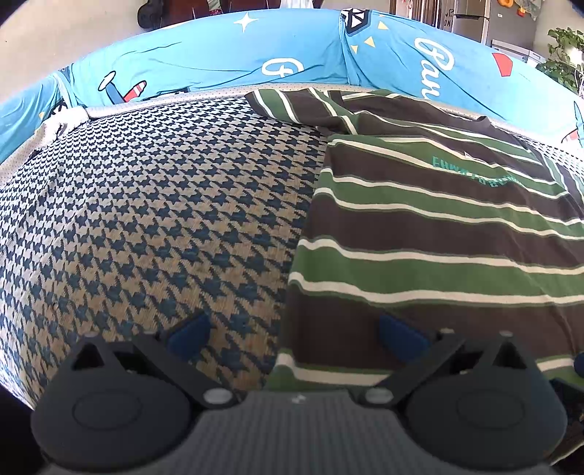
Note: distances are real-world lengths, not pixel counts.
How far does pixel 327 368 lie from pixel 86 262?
20.5 centimetres

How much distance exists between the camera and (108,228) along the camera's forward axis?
0.675 feet

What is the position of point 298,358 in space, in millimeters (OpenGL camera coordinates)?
(0, -54, -132)

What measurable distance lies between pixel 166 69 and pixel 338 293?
1.863ft

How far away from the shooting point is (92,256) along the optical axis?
18.3 centimetres

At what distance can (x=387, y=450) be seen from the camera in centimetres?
4.1

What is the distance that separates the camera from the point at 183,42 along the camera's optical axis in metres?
0.393

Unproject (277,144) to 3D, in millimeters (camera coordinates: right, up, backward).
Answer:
(-23, 124, -296)

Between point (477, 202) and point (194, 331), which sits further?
point (477, 202)

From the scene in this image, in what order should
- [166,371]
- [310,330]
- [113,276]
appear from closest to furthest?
[166,371] < [310,330] < [113,276]

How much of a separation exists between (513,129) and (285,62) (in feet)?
1.573

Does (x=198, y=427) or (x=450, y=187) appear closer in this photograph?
(x=198, y=427)

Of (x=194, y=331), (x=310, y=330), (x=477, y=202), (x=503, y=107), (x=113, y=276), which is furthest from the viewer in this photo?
(x=503, y=107)

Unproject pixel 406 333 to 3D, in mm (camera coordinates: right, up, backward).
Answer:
(49, -36, -112)

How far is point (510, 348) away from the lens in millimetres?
73

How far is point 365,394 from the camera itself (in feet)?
0.191

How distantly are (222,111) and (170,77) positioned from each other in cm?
21.7

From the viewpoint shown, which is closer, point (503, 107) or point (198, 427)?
point (198, 427)

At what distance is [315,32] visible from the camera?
376mm

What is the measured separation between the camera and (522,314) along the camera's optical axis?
140 mm

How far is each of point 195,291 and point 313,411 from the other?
0.432 ft

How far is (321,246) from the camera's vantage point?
0.181 meters

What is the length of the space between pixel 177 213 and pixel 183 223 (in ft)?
0.057
